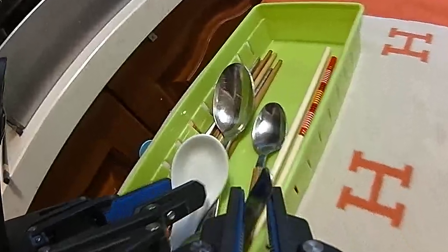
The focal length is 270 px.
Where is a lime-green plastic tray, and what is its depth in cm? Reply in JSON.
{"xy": [298, 32], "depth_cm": 27.1}
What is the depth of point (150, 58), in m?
0.342
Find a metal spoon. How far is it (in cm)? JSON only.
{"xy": [269, 126], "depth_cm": 21.1}
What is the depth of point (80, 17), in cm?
27.8
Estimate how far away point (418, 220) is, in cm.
14.1
